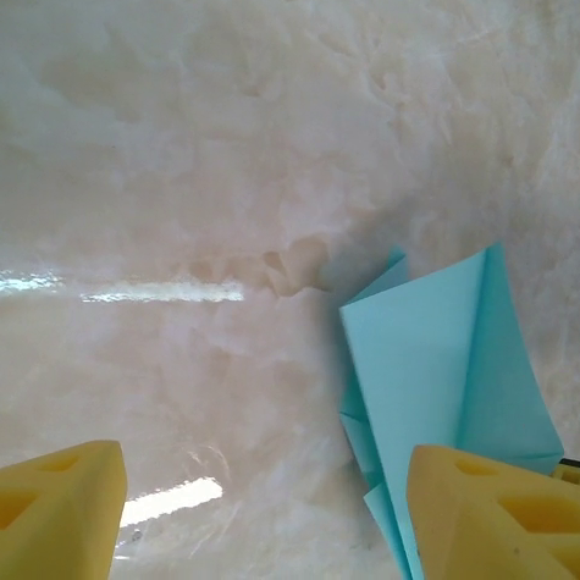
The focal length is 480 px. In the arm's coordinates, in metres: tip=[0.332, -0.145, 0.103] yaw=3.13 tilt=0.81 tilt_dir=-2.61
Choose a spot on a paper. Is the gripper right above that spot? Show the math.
Paper: at (443, 375)
Going straight down, the gripper lands at: (87, 378)
Error right in the picture ≈ 0.151 m
Error up in the picture ≈ -0.014 m
Picture right, in the arm's axes = (cos(yaw), sin(yaw)) = (cos(3.13), sin(3.13)) = (-1.000, 0.012)
Picture up, in the arm's axes = (-sin(yaw), cos(yaw)) = (-0.012, -1.000)
Move = error right * picture right + error up * picture up = 0.151 * (-1.000, 0.012) + (-0.014) * (-0.012, -1.000) = (-0.151, 0.016) m
Target = tip + move = (0.332, -0.145) + (-0.151, 0.016) = (0.181, -0.129) m
Length of the move = sqrt((-0.151)^2 + 0.016^2) = 0.152 m
Lined up (within 0.02 m)? 0.152 >= 0.02, so no
